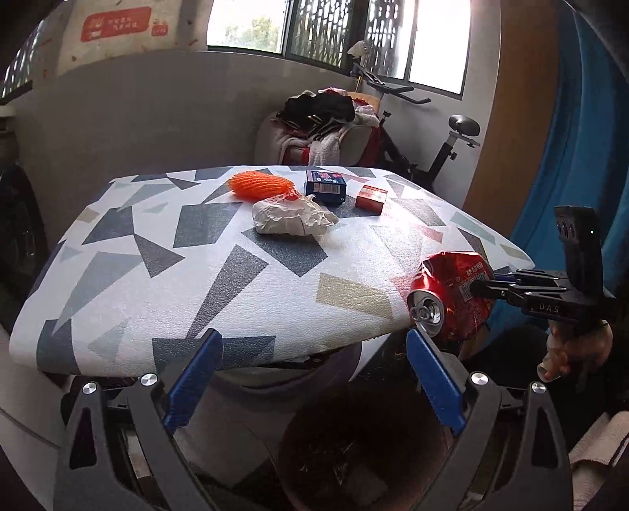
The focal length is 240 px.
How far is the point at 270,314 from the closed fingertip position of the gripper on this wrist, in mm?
117

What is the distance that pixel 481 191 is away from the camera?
3.011ft

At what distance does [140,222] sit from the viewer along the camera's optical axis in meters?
0.350

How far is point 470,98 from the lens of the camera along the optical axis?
1116 millimetres

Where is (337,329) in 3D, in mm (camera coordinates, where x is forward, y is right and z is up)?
(237, 25, -69)

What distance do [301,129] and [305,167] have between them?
2.173 ft

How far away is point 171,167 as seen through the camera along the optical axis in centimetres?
103.7

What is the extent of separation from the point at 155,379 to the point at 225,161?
143.3 cm

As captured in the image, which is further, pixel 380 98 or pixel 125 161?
pixel 380 98

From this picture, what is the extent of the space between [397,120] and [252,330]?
190.9 centimetres

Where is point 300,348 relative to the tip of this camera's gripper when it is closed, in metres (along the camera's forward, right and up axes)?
(0.088, -0.011, -0.047)

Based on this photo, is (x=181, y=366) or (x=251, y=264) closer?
(x=181, y=366)

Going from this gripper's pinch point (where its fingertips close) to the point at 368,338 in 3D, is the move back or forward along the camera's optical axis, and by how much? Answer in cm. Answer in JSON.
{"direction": "forward", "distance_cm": 11.1}

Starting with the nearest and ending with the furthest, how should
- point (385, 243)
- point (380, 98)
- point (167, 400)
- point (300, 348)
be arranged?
point (167, 400) < point (300, 348) < point (385, 243) < point (380, 98)

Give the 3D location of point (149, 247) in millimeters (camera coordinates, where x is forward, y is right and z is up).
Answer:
(298, -240, 21)

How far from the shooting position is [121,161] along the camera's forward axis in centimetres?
81.5

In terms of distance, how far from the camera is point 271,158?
126.4cm

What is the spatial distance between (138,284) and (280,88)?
1501 millimetres

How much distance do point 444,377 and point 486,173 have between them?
46.99 inches

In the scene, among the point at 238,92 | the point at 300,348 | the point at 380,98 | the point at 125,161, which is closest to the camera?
the point at 300,348

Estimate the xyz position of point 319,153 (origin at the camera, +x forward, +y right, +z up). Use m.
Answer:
(1.088, 0.031, 0.519)

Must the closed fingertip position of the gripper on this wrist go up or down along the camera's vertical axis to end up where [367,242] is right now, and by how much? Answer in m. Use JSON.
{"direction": "up", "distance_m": 0.064}

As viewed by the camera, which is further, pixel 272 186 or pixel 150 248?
pixel 272 186

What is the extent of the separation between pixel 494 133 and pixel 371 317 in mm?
1124

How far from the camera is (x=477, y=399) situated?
5.5 cm

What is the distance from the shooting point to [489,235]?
18.97 inches

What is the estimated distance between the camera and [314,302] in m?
0.258
